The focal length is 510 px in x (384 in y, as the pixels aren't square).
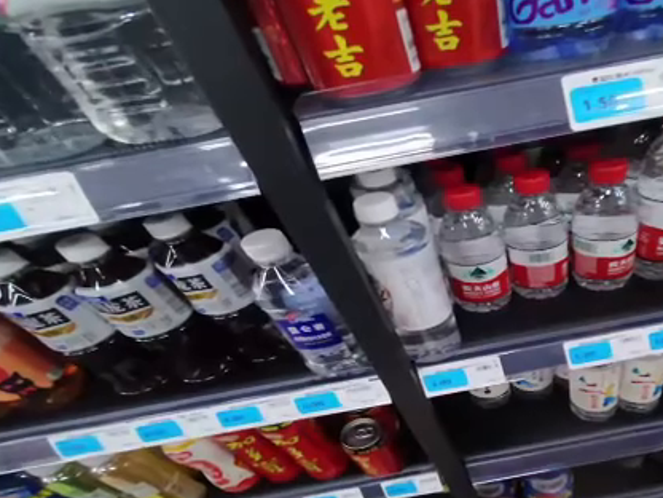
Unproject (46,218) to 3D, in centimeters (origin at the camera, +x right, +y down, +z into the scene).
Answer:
(-15.7, -1.9, 34.1)

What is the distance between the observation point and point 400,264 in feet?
1.257

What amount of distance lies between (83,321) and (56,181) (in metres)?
0.201

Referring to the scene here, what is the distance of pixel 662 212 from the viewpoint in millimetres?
421

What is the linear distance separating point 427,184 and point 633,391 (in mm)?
435

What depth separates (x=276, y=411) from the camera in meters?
0.490

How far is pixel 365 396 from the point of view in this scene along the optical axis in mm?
466

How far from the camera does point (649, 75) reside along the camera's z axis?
0.273m

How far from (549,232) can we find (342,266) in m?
0.314

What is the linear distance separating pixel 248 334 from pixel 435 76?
1.106 ft

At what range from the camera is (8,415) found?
596 mm

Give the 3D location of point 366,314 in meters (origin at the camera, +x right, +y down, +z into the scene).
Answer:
(0.028, 0.067, 0.392)

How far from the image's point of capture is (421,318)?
1.354 ft

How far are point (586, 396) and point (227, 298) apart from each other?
458mm

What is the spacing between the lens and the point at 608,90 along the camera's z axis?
27.6cm

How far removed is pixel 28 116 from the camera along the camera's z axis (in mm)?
327

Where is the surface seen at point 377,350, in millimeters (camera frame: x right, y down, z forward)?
(38, 113, 420)
